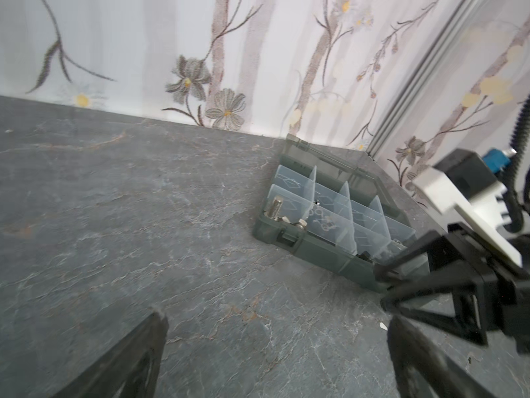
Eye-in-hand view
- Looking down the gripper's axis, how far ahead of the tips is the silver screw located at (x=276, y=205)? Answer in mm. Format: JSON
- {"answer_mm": 237}
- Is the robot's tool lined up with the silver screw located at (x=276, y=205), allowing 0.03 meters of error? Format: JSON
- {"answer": false}
